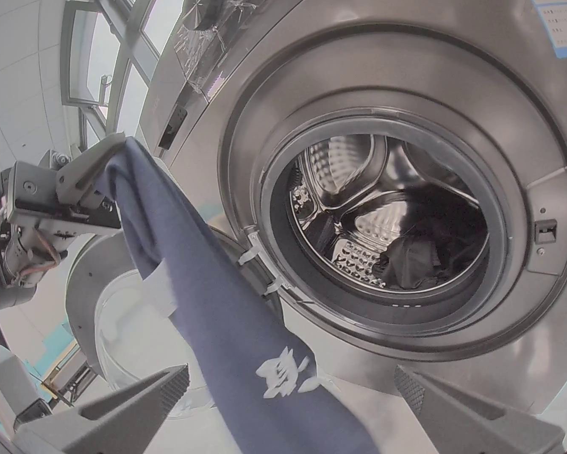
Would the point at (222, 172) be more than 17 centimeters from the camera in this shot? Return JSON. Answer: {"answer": true}
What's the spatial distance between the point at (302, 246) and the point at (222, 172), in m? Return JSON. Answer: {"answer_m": 0.188}
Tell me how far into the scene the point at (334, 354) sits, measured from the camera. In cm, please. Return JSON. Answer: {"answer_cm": 44.9}
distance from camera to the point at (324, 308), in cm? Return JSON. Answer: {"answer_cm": 37.1}
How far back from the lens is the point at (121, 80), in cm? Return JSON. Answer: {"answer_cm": 144.4}
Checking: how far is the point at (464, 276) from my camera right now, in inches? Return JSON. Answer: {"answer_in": 9.8}
